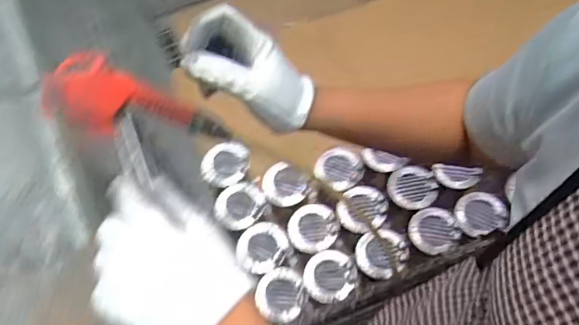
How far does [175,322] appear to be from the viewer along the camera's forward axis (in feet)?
1.107

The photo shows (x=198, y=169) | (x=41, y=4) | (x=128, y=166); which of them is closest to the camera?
(x=128, y=166)

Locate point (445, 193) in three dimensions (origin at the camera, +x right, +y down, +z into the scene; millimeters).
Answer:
(294, 58, 935)

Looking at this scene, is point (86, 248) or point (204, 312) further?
point (86, 248)

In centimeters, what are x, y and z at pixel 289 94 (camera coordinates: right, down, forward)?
(0.0, -5.6, 41.3)

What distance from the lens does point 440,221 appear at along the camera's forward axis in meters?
0.918

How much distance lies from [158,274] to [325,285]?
0.562 m

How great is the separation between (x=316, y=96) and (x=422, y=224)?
56.3 cm

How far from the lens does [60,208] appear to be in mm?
520

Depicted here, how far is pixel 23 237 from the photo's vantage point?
538 mm

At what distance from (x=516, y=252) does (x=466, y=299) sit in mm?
187

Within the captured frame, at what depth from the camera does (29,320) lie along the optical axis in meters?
0.442

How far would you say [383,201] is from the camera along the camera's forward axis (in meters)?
0.932

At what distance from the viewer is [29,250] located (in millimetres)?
520

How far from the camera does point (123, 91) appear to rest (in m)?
0.415

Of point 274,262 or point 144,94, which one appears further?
point 274,262

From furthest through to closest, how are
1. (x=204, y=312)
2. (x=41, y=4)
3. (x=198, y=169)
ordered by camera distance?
(x=198, y=169) > (x=41, y=4) > (x=204, y=312)

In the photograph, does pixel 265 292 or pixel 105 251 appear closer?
pixel 105 251

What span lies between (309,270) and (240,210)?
17.1 cm

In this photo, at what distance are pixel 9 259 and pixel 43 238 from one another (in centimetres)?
4.9

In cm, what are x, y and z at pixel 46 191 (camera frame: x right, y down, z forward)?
(-27.1, 3.3, 55.3)

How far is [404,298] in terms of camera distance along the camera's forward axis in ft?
1.973

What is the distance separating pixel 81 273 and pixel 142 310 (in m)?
0.133
